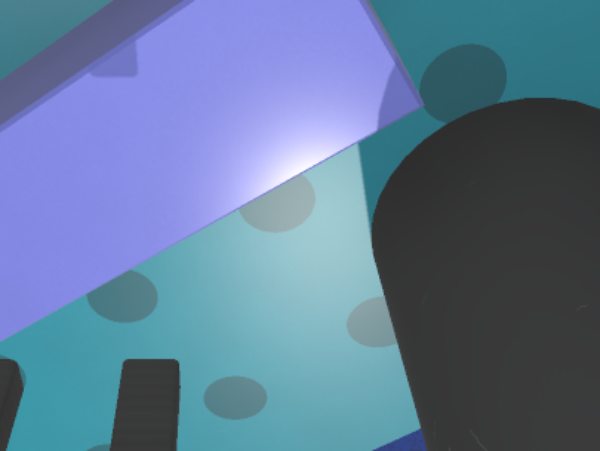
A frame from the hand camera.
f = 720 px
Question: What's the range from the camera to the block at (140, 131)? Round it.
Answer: around 14 cm

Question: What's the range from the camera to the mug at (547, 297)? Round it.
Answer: around 14 cm

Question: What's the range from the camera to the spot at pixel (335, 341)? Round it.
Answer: around 23 cm

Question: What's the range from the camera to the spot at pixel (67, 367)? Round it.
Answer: around 23 cm

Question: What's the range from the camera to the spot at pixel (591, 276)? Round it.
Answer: around 13 cm

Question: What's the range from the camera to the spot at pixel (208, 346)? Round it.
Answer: around 23 cm

